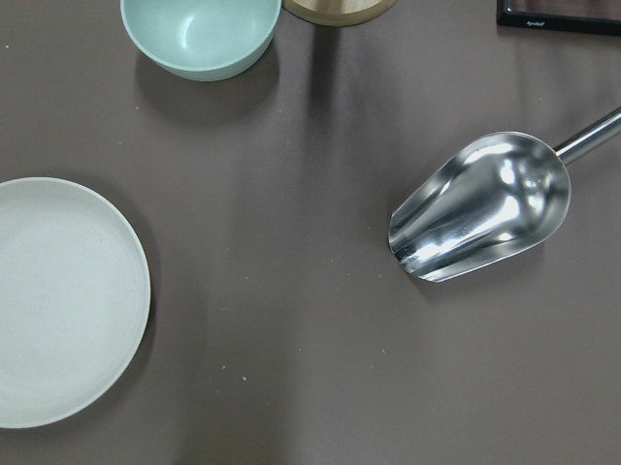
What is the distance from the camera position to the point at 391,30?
0.430 metres

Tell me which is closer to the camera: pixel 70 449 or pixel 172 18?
pixel 70 449

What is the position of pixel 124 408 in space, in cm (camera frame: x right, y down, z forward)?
(-15.3, 14.6, 36.8)

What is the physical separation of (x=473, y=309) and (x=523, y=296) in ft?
0.148

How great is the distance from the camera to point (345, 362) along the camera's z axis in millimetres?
373

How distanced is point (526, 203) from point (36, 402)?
43.1 cm

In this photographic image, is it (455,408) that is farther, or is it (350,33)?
(350,33)

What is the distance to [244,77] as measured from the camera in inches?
16.60

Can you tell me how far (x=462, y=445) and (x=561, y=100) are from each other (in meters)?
0.319

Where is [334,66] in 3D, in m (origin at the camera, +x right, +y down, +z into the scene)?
(0.021, -0.156, 0.423)

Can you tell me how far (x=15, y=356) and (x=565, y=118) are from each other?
527mm

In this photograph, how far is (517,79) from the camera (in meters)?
0.420

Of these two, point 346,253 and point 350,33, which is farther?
point 350,33

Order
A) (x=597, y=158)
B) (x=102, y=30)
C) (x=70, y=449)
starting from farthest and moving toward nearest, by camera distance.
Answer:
(x=102, y=30), (x=597, y=158), (x=70, y=449)

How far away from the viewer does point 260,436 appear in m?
0.363

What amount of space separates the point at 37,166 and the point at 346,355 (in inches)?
12.80

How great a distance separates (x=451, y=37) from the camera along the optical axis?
0.429 meters

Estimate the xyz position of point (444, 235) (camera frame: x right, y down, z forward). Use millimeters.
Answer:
(110, 4, 370)

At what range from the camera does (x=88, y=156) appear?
409 millimetres

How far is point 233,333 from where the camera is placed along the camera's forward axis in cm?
37.8

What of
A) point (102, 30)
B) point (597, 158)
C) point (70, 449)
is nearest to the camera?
point (70, 449)

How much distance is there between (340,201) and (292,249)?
60 mm

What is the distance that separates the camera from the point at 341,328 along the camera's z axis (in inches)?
14.90
